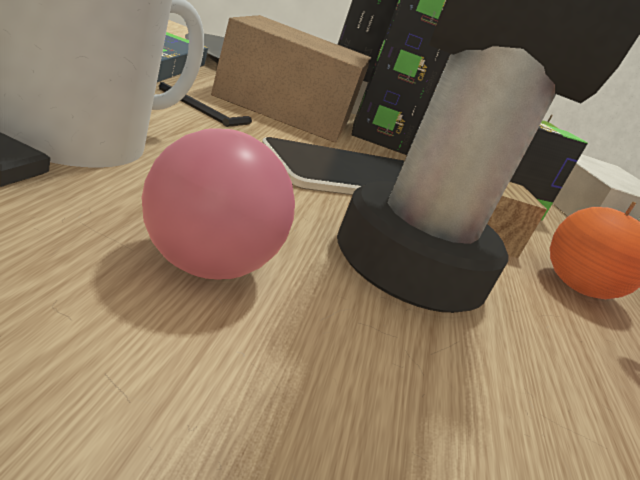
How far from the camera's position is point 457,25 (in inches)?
9.49

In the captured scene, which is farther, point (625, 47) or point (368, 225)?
point (368, 225)

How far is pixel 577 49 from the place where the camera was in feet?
0.75

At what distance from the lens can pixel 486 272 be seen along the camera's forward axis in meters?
0.28

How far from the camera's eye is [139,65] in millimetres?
288

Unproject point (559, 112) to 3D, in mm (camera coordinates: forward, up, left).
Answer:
(4078, 987, -1854)

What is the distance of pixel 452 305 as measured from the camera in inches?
11.04

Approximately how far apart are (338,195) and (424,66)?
202 mm

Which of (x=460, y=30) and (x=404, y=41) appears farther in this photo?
(x=404, y=41)

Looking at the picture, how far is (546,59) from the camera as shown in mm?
238

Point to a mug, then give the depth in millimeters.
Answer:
(88, 75), 271 millimeters

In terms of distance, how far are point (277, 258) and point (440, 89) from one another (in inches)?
4.78

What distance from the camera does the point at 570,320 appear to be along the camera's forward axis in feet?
1.09

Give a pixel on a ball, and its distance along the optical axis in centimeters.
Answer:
[218, 203], 20.3 centimeters

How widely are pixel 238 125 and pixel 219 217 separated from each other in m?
0.26

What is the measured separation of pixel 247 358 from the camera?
0.673 feet

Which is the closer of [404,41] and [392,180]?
[392,180]

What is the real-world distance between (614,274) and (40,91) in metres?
0.36

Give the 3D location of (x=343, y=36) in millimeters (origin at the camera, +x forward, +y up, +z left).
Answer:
(616, 238, -27)
